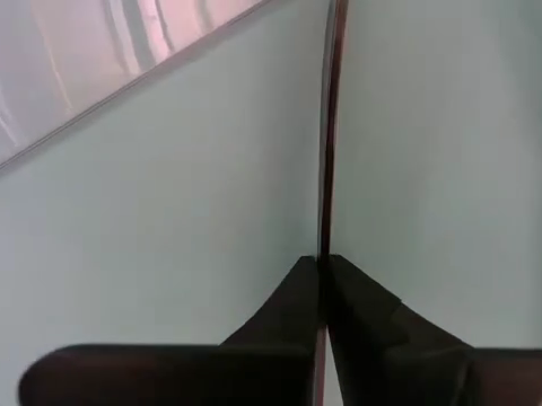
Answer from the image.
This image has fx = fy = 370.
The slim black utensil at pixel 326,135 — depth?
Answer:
9.7 cm
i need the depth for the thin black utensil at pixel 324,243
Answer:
10.3 cm
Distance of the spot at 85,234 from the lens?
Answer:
10.8 cm
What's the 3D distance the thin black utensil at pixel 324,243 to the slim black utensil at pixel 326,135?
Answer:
3.0 cm
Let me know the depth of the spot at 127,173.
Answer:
10.3 cm
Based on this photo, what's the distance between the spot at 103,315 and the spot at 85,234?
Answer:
2.6 cm
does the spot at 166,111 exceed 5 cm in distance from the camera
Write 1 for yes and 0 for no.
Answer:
1
